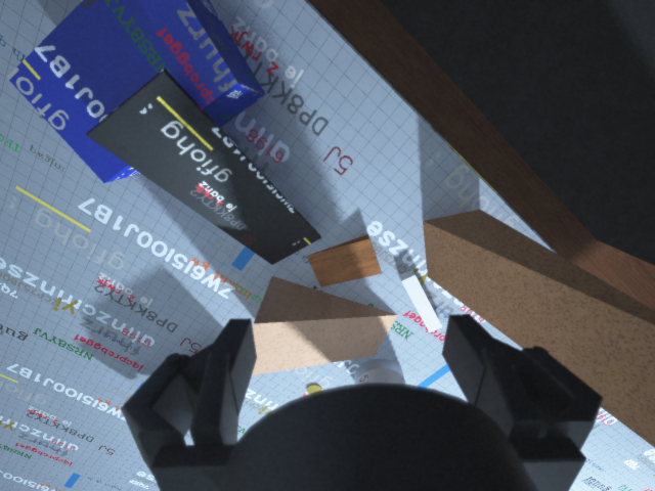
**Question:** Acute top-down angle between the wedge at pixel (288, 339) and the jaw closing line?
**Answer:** 21°

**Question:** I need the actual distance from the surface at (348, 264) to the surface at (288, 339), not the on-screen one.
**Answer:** 4 inches

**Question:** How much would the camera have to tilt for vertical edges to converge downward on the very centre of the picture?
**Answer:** 24°

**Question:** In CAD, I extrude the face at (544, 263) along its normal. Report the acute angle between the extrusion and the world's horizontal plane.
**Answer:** 0°

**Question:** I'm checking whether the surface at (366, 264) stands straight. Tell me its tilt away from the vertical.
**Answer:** 80°

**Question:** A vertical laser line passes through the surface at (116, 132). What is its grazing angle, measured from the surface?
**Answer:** 60°

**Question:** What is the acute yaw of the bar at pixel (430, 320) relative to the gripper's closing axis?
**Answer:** 60°

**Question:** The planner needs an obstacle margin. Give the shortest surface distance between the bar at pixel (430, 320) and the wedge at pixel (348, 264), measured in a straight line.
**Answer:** 1 inch

